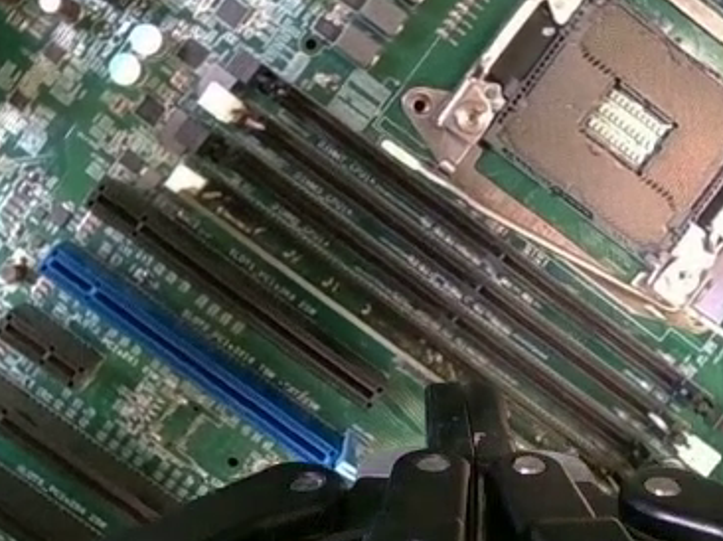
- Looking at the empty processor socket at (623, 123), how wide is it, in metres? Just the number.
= 0.058
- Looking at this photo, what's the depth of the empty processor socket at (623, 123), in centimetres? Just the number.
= 20.5
